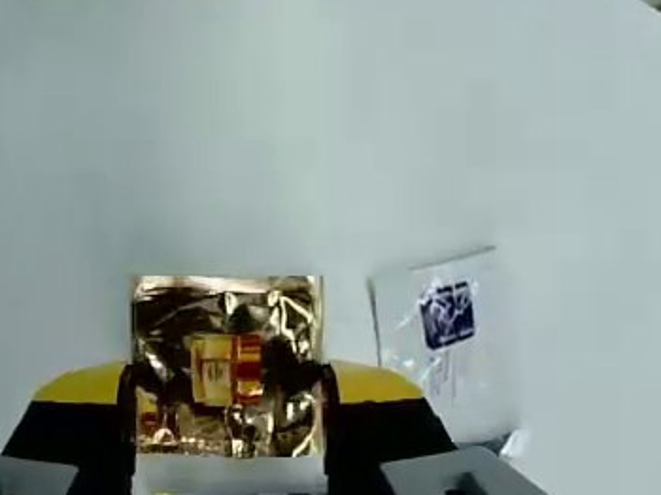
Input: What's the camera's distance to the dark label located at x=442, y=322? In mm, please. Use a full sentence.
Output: The dark label located at x=442, y=322 appears at a camera distance of 159mm.
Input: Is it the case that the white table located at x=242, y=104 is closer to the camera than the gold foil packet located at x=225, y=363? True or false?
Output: False
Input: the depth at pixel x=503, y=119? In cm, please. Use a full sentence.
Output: Along the camera's viewing axis, pixel x=503, y=119 is 17.9cm out.
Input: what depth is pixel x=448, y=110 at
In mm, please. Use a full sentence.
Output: In camera coordinates, pixel x=448, y=110 has a depth of 170mm.
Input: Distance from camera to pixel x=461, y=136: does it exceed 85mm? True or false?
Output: True
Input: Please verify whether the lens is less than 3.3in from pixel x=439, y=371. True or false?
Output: False
